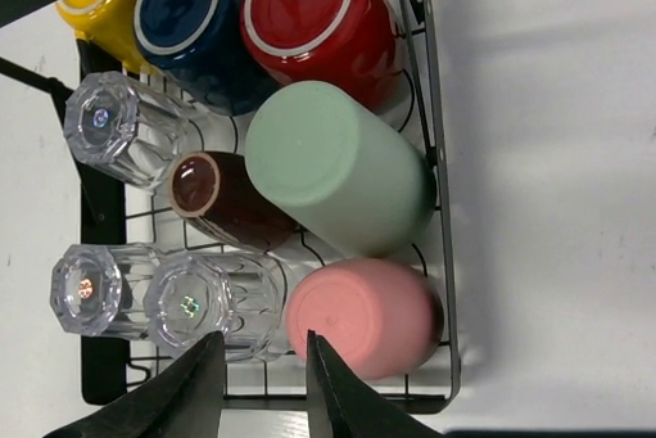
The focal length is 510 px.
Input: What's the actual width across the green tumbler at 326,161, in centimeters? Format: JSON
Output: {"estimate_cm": 6.2}
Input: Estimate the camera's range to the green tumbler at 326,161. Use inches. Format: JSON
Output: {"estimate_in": 9.0}
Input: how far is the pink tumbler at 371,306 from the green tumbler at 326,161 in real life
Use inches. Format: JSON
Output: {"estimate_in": 2.8}
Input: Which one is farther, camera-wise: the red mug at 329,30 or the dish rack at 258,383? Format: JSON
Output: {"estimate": "dish rack"}
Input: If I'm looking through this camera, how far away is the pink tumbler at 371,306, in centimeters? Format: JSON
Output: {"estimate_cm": 24.0}
